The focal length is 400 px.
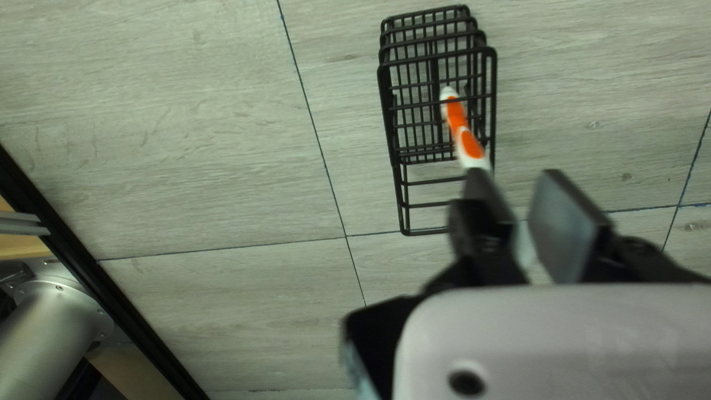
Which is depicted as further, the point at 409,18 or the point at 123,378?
the point at 123,378

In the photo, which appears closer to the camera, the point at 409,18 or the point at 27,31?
the point at 409,18

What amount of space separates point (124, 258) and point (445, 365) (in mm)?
493

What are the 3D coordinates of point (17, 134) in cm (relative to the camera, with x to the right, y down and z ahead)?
(-31.2, -6.1, 37.2)

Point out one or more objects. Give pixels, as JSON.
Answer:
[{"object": "black wire holder", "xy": [385, 111]}]

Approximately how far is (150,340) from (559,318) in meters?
0.60

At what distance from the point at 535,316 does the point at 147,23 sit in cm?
33.0

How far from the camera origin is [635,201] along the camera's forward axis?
0.36m

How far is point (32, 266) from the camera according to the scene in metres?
0.49

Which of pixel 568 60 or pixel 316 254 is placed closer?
pixel 568 60

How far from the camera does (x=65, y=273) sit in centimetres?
48.6

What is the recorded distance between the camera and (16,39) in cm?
31.5

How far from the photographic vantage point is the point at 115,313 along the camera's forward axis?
51.4 centimetres

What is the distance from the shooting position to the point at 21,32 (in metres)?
0.31

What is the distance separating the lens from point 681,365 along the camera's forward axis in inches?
2.62

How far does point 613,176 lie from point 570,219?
0.27 meters

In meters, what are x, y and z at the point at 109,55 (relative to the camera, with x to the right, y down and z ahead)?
(-0.193, -0.115, 0.317)

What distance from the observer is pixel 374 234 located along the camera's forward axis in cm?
41.3
